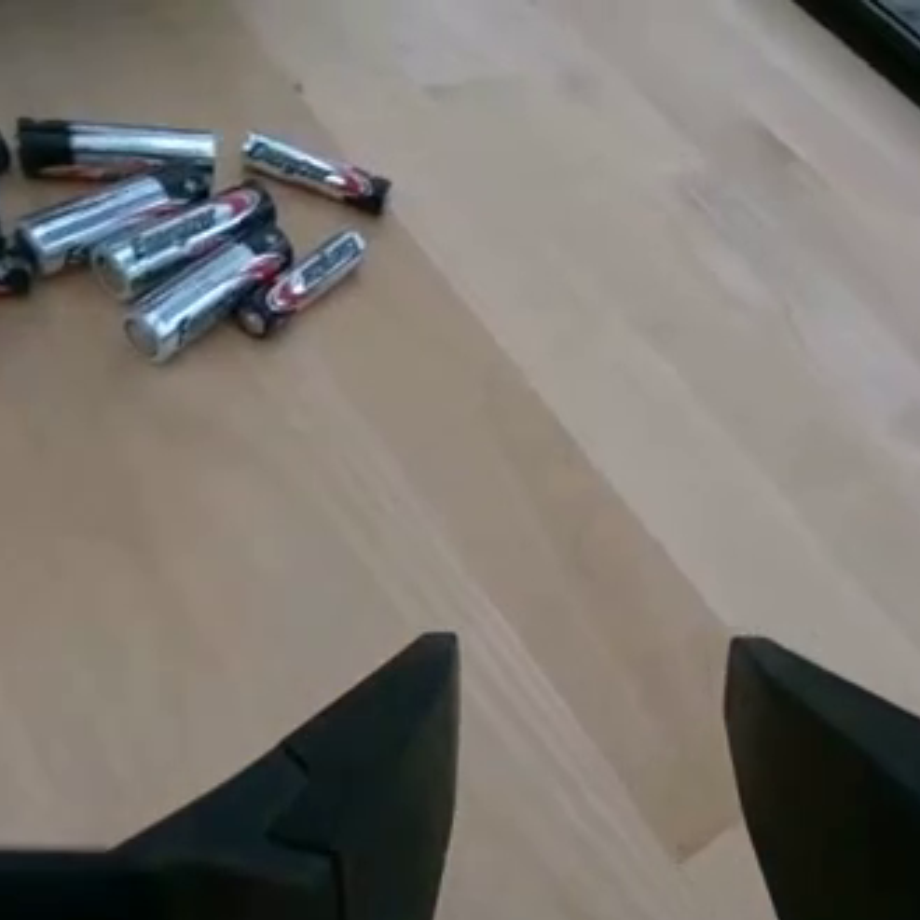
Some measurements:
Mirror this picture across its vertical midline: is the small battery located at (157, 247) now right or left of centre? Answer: right
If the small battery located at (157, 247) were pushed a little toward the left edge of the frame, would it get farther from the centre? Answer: yes
